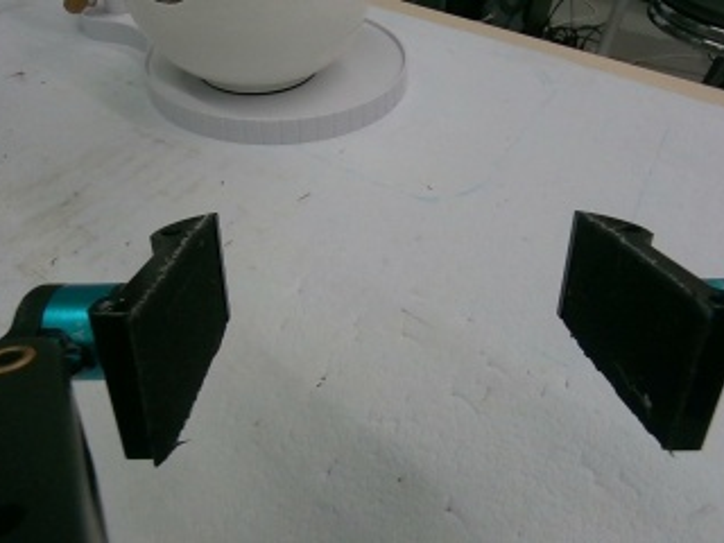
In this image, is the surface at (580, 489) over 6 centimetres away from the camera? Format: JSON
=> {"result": true}
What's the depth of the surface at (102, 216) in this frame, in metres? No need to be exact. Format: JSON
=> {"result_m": 0.23}
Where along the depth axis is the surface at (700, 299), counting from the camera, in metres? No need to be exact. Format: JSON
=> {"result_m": 0.08}
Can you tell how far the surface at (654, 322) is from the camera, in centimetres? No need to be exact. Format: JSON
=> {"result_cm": 8}
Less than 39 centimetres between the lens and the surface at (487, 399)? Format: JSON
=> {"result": true}
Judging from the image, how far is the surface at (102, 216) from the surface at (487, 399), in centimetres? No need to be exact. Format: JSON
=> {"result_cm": 19}
